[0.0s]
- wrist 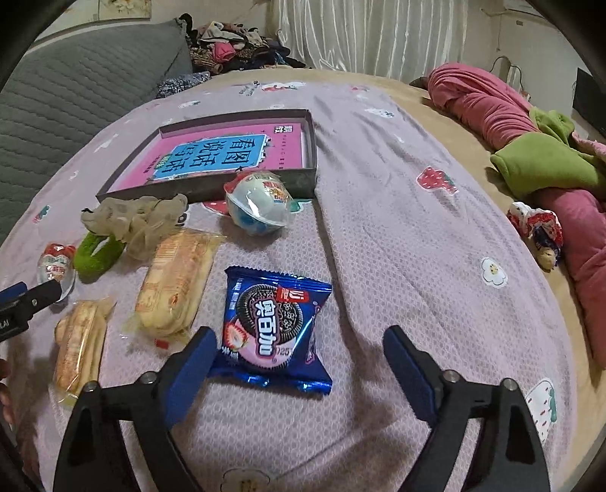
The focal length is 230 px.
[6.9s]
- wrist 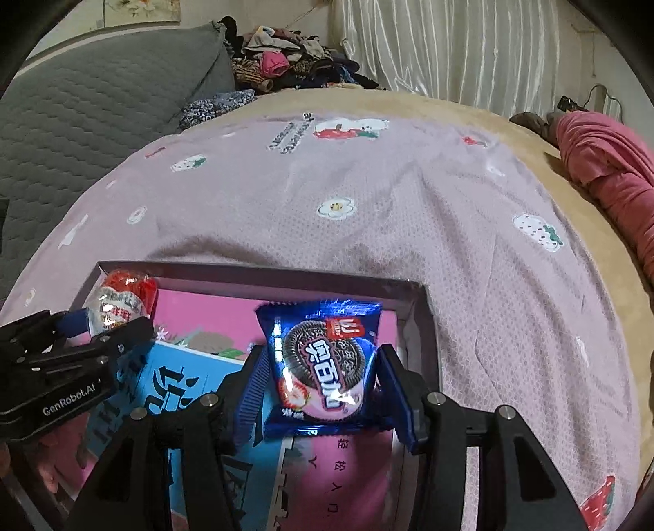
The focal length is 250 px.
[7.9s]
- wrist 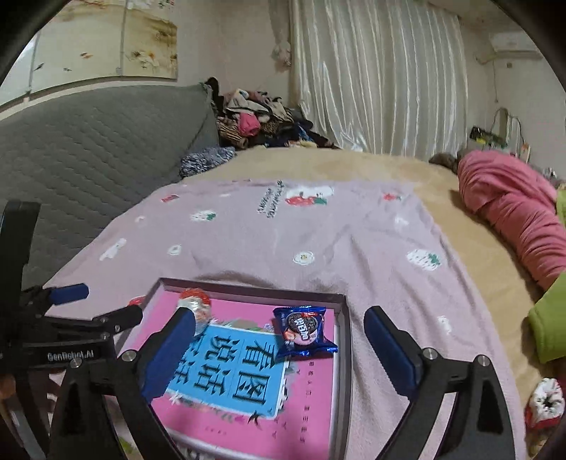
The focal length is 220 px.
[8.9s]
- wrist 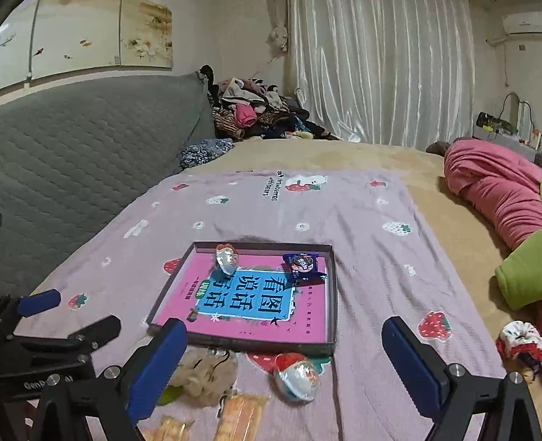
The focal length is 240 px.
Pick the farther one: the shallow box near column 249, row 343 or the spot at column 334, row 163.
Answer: spot at column 334, row 163
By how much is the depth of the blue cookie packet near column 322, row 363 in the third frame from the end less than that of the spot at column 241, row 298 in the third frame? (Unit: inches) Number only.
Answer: 8.4
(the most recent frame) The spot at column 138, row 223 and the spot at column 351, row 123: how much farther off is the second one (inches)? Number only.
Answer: 63.6
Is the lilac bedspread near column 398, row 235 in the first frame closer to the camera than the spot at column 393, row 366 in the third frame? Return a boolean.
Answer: False
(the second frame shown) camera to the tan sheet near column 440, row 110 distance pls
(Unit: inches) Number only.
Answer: 25.5
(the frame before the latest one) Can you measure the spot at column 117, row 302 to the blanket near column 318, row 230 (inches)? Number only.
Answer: 17.1
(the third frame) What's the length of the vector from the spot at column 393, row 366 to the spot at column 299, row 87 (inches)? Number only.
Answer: 97.4
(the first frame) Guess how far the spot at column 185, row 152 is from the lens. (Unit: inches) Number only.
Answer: 12.6
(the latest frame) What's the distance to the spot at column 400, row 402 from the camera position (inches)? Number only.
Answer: 8.0
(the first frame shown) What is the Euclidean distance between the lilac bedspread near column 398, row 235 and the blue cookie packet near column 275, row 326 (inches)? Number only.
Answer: 5.4
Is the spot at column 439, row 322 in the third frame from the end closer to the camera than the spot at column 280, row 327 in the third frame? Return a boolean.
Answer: True
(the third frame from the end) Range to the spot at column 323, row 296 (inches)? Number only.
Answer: 6.3
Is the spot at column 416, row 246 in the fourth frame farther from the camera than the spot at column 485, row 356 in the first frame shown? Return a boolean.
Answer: True
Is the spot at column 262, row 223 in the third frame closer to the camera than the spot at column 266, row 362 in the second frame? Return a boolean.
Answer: False
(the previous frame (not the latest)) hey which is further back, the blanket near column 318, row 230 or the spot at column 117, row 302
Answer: blanket near column 318, row 230
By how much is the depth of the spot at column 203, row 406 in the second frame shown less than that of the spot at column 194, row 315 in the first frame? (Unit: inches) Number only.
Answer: 3.0
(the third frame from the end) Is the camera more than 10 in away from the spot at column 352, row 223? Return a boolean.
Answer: False
